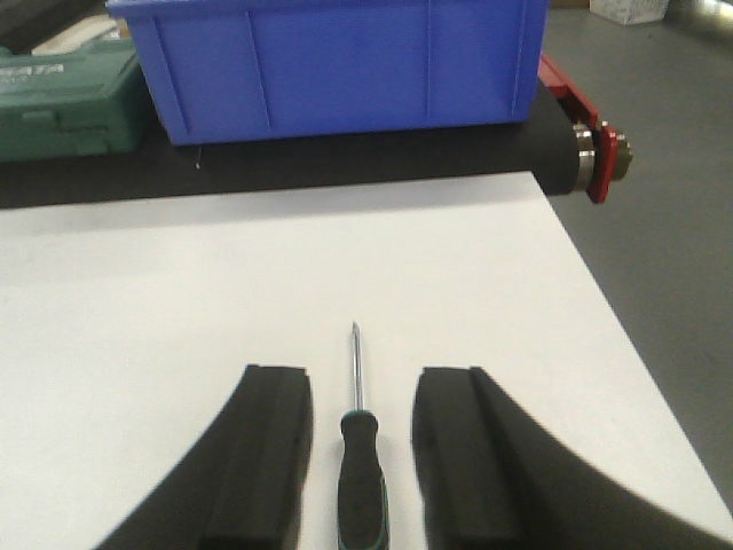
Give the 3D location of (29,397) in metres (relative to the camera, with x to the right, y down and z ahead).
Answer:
(-0.260, 0.110, 0.443)

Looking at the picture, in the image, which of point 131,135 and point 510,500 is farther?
point 131,135

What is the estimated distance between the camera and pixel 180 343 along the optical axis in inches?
18.91

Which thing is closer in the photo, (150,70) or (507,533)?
(507,533)

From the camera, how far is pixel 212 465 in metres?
0.082

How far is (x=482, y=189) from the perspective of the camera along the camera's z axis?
647 millimetres

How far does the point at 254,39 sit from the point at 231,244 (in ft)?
0.739

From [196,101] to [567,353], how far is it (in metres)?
0.489

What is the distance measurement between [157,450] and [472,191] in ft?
1.372

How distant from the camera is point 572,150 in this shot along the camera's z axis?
0.674m

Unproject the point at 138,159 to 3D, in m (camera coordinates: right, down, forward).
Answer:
(-0.275, -0.116, 0.694)

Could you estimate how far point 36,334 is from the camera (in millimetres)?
502

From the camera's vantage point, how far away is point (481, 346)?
45.3 cm

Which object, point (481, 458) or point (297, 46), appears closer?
point (481, 458)

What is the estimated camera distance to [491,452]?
0.292 ft

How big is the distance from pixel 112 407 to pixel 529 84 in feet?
1.768

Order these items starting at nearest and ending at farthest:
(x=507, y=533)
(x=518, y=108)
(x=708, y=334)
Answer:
1. (x=507, y=533)
2. (x=518, y=108)
3. (x=708, y=334)

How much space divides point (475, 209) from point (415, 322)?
18.9cm

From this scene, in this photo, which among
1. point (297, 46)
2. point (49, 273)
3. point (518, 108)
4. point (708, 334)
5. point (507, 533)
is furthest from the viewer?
point (708, 334)

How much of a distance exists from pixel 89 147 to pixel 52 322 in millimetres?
257

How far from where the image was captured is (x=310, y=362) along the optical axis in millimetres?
452

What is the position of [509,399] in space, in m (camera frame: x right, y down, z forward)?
(0.026, 0.026, 0.102)

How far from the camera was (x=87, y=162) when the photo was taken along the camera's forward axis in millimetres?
692
